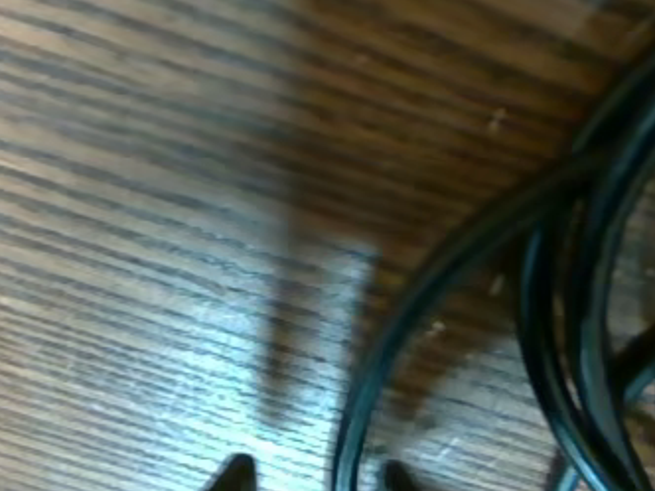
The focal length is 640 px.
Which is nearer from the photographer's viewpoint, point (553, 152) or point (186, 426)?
point (553, 152)

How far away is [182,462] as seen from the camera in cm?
11.1

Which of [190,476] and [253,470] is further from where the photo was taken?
[190,476]

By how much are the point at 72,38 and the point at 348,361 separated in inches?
2.26

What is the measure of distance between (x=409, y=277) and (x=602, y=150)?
0.029 m

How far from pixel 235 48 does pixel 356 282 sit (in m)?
0.035

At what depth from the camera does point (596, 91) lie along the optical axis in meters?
0.073

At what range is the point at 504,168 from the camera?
0.079 meters

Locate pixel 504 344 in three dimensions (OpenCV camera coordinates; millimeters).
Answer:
(25, 14, 91)

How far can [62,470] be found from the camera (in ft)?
0.382

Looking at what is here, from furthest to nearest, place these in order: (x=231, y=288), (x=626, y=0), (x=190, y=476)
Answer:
(x=190, y=476) → (x=231, y=288) → (x=626, y=0)

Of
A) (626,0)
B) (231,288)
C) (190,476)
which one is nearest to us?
(626,0)

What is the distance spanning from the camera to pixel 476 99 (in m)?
0.075

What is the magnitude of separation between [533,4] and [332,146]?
28 mm

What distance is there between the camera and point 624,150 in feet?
0.239

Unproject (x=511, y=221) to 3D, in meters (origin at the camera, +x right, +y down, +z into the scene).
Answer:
(0.023, -0.003, 0.079)

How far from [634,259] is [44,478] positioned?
10.8cm

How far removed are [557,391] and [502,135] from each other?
38 mm

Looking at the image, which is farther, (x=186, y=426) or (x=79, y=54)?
(x=186, y=426)

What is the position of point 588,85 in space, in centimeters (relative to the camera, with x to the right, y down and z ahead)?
(3.0, -1.8, 7.3)

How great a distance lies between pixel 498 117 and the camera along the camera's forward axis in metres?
0.076

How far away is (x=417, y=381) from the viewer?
0.316 feet

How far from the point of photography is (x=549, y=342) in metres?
0.087
